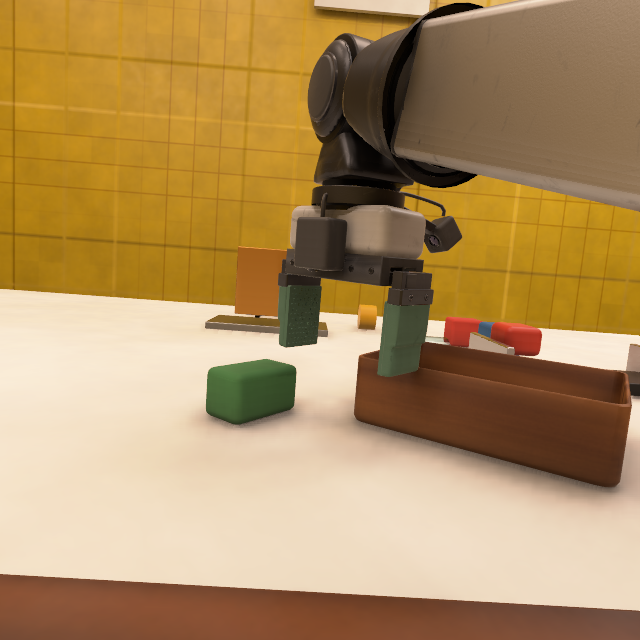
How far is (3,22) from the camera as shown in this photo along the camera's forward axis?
266.0cm

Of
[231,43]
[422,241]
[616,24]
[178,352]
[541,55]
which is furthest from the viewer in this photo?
[231,43]

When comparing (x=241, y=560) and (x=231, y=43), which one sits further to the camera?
(x=231, y=43)

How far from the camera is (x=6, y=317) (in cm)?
79.0

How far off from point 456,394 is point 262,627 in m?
0.245

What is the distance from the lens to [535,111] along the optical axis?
17.0 cm

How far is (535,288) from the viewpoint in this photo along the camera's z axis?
2889 mm

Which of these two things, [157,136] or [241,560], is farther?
[157,136]

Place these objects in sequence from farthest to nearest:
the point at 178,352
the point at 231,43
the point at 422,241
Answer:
the point at 231,43 > the point at 178,352 > the point at 422,241

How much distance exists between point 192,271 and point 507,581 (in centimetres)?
280.8

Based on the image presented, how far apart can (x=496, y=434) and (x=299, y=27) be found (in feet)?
9.721

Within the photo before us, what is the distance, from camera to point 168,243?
281.9 centimetres

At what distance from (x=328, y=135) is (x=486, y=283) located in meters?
2.743

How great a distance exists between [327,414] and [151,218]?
2.696m

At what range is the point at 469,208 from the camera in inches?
111.27

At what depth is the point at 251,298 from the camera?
2.732 ft

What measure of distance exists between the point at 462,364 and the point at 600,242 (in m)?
2.913

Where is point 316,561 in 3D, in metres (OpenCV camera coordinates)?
(-0.002, 0.103, 0.199)

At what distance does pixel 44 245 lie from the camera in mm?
2807

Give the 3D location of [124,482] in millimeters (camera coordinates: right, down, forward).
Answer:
(-107, 89, 255)

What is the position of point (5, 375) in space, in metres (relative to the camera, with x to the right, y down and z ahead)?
(-0.299, 0.053, 0.444)

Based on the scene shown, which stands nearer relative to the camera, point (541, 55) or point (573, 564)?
point (541, 55)

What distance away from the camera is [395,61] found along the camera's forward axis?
241 millimetres
